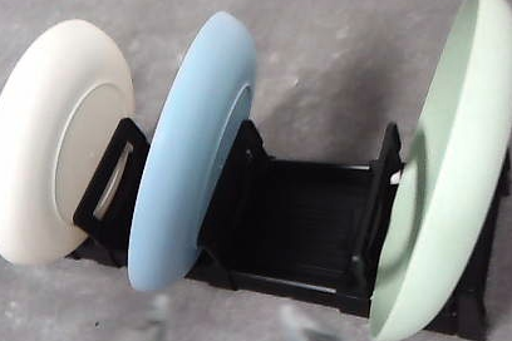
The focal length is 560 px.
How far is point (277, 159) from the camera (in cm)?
46.7
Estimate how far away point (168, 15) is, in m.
0.675
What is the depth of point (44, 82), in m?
0.374
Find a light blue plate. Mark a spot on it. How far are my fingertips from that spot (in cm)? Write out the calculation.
Where the fingertips would meet: at (225, 316), depth ≈ 13.4 cm
Light blue plate: at (208, 102), depth ≈ 31.1 cm
Forward = object depth - fingertip depth = 31.1 - 13.4 = 17.7 cm
Right of the fingertips ≈ -0.9 cm
Down from the fingertips ≈ -8.4 cm
Straight-line distance = √(forward² + right² + down²) = √(17.7² + (-0.9)² + (-8.4)²) = 19.6 cm
